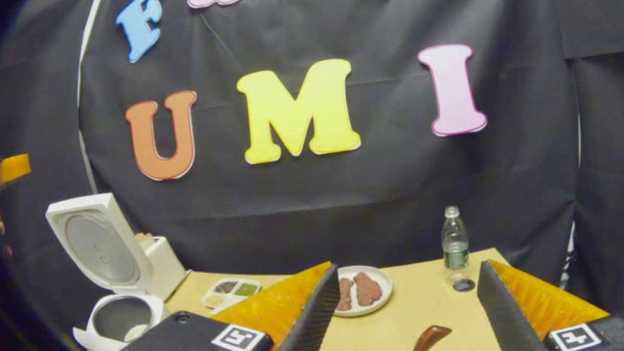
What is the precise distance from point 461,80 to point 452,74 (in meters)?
0.04

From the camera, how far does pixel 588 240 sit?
1.995 ft

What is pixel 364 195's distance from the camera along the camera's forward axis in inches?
32.47

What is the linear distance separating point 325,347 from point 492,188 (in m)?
0.72

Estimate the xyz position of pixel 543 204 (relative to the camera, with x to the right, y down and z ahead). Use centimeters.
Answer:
(76.7, 13.2, 73.0)

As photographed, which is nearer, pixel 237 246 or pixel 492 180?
pixel 492 180

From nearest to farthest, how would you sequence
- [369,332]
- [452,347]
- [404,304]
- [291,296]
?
[291,296]
[452,347]
[369,332]
[404,304]

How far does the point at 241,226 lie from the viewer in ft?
2.96

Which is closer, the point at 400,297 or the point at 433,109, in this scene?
the point at 400,297

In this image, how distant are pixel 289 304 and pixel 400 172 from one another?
0.73 m

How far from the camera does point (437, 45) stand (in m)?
0.73

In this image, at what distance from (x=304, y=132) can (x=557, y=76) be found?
0.87m

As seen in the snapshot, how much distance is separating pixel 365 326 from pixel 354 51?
2.737ft

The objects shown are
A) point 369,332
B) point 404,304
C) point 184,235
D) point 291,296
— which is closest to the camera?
point 291,296

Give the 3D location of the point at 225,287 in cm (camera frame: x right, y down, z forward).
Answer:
(-28.8, 37.4, 78.0)

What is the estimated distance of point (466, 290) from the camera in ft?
1.79

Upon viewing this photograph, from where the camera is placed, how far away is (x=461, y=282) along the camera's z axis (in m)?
0.58

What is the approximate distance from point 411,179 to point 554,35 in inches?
31.35

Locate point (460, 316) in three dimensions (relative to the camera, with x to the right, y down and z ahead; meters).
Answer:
(0.277, 0.346, 0.470)

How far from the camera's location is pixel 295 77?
0.82 metres

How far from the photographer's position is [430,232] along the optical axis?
0.82m

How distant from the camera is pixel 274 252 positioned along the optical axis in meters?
0.90

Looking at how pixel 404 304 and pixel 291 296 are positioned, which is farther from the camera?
pixel 404 304
